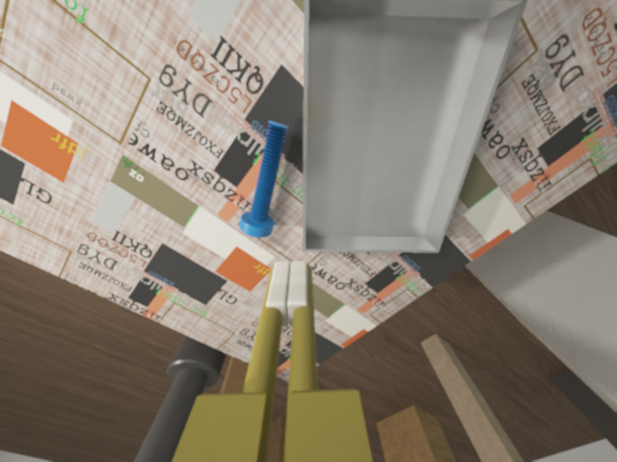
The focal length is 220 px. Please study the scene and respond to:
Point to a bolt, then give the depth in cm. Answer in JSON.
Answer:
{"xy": [265, 185], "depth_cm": 22.2}

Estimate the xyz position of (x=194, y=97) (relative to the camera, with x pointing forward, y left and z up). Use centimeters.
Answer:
(20.8, 10.9, 12.8)

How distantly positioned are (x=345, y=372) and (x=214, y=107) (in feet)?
6.43

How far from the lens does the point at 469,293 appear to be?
1331 mm

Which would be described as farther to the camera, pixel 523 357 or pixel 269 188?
pixel 523 357

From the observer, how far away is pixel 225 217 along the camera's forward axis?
0.27 m

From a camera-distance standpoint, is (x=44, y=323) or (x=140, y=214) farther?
(x=44, y=323)

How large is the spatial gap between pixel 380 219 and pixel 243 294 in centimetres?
22.2

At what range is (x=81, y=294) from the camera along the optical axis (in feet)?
4.20

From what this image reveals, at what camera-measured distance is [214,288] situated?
1.045ft

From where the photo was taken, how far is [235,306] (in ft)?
1.10

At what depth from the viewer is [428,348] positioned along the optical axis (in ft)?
4.84

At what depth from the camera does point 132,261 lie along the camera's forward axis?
29.4cm

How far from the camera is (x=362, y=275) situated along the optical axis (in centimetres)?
31.3

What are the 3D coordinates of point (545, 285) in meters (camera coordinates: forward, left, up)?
(0.850, -0.926, -0.213)

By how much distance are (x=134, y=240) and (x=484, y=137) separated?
427 mm

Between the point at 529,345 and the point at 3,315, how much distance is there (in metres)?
3.52

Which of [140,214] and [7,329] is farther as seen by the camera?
[7,329]

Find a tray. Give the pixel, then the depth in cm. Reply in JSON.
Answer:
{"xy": [394, 115], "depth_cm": 21.6}
